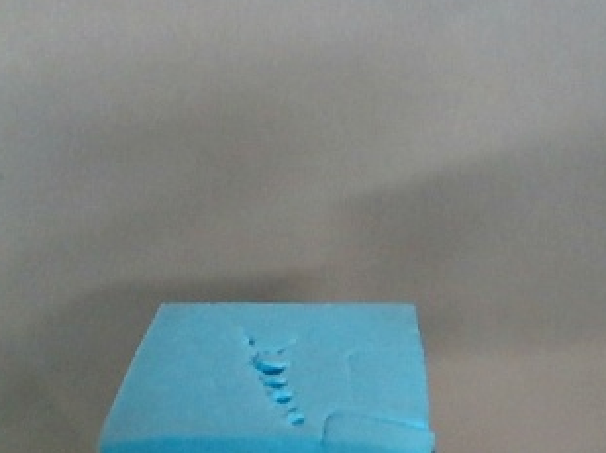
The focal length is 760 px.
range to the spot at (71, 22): 23 centimetres.
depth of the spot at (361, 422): 13 centimetres.
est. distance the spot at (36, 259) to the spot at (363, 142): 12 centimetres.
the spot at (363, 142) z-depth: 25 centimetres.
